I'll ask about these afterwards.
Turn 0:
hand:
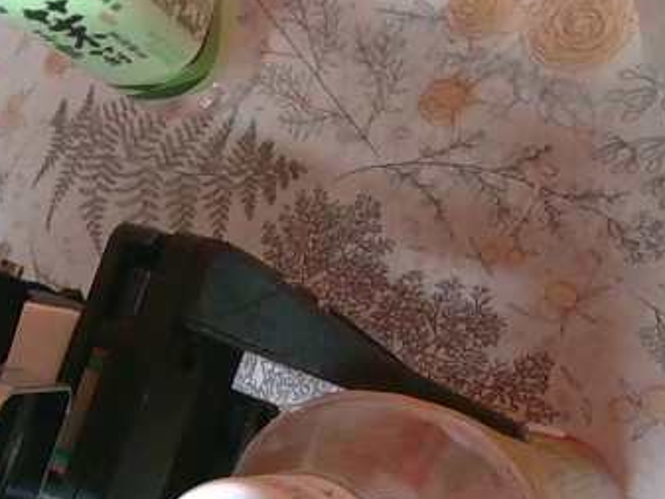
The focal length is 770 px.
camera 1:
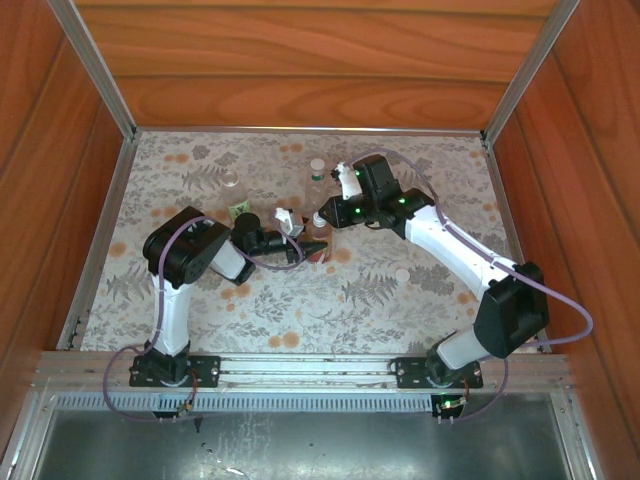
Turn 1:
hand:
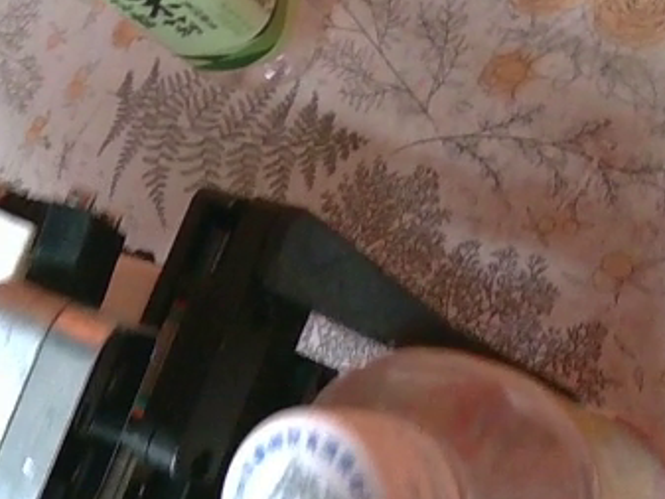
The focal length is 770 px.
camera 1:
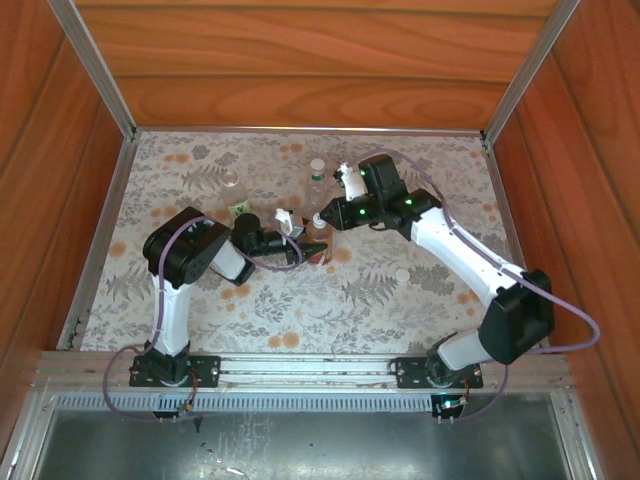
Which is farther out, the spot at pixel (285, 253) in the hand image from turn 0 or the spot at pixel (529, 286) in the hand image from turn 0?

The spot at pixel (285, 253) in the hand image from turn 0

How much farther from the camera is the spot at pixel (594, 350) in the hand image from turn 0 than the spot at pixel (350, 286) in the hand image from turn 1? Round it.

9cm

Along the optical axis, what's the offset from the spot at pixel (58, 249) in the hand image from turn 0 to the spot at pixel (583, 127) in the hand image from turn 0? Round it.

-9cm

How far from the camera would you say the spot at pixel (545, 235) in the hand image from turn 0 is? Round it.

28cm

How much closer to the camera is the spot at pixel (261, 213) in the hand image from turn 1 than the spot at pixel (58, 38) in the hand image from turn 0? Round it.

10cm

